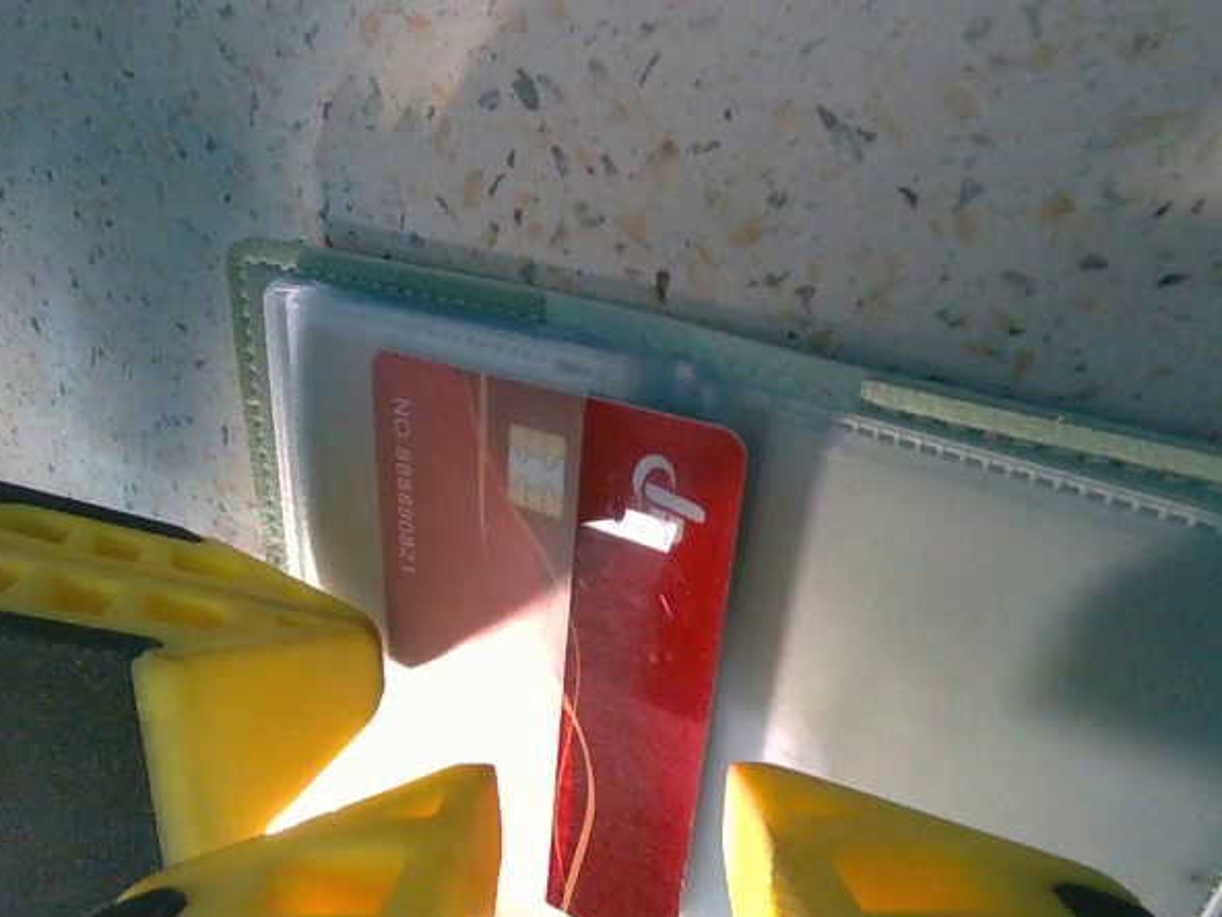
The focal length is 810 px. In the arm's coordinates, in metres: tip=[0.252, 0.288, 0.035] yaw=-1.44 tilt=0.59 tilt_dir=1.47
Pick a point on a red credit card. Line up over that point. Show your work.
Red credit card: at (659, 476)
Going straight down, the gripper lands at: (674, 738)
Offset right in the picture ~ -0.001 m
Offset up in the picture ~ 0.036 m
Picture right, in the arm's axes = (cos(yaw), sin(yaw)) = (cos(-1.44), sin(-1.44)) = (0.130, -0.991)
Picture up, in the arm's axes = (-sin(yaw), cos(yaw)) = (0.991, 0.130)
Move = offset right * picture right + offset up * picture up = -0.001 * (0.130, -0.991) + 0.036 * (0.991, 0.130) = (0.036, 0.006) m
New position = tip + move = (0.252, 0.288) + (0.036, 0.006) = (0.288, 0.294) m
Distance to move = sqrt(0.036**2 + 0.006**2) = 0.036 m
Lined up before moving (within 0.02 m)? 0.036 >= 0.02, so no
